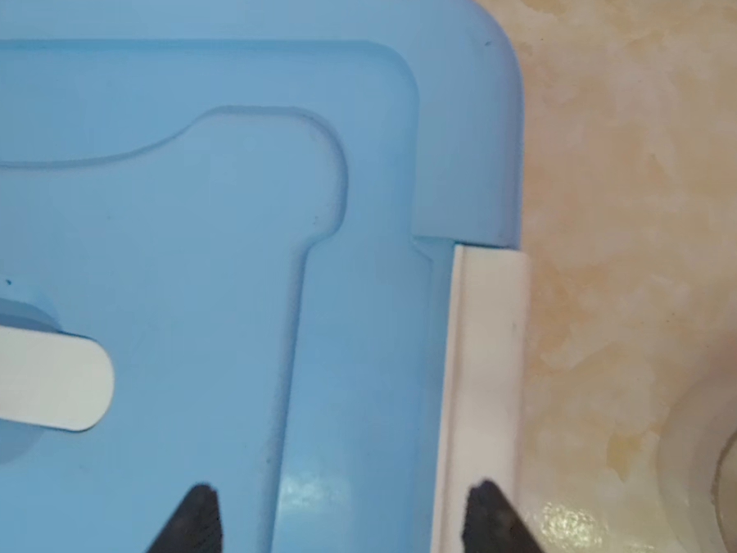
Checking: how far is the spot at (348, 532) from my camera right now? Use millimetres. Around 144 millimetres.
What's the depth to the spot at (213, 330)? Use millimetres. 154 millimetres from the camera.
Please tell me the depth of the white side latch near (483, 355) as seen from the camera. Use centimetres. Around 13.9 centimetres.
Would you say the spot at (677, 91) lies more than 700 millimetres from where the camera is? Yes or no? no
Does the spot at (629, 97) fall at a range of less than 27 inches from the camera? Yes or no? yes
